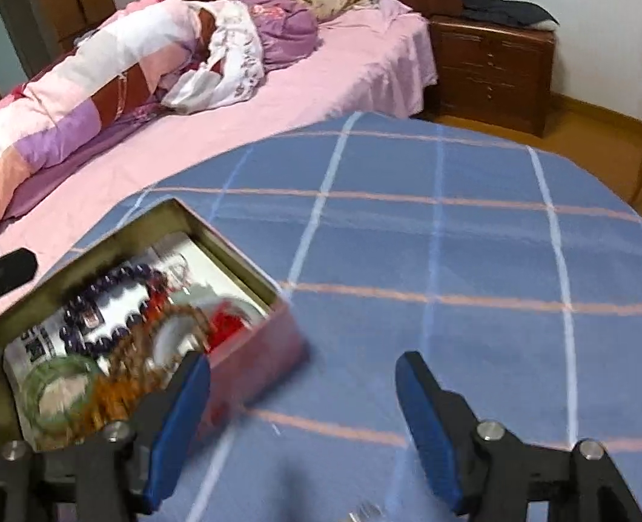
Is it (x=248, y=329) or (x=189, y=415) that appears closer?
(x=189, y=415)

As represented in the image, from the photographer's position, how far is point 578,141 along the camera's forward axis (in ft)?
4.297

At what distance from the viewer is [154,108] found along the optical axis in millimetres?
882

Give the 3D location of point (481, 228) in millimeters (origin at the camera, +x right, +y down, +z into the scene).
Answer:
(115, -23, 249)

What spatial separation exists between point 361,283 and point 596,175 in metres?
1.449

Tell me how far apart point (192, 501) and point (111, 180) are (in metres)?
0.720

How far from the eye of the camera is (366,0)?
4.052 feet

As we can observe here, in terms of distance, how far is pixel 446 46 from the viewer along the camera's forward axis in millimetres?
1291

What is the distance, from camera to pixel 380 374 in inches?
7.65

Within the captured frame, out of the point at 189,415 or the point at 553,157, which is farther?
the point at 553,157

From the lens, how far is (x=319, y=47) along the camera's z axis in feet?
3.671

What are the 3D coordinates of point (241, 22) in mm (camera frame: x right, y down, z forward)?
(-223, -712, 925)

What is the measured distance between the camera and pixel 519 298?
0.680ft

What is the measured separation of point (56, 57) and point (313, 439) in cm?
310.4

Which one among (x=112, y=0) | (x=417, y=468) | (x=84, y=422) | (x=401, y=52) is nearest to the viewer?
(x=417, y=468)

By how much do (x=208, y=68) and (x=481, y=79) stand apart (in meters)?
1.103

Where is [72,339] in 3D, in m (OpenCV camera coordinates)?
(-0.177, 0.057, 0.218)

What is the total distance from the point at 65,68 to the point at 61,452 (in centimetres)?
100.2

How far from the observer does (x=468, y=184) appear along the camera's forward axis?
0.279 metres

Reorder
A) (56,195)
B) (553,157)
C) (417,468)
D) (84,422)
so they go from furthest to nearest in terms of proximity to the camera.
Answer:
(56,195)
(553,157)
(84,422)
(417,468)

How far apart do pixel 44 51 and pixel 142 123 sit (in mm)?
2326

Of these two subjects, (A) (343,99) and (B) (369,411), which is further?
(A) (343,99)

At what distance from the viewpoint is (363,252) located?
25.3 cm
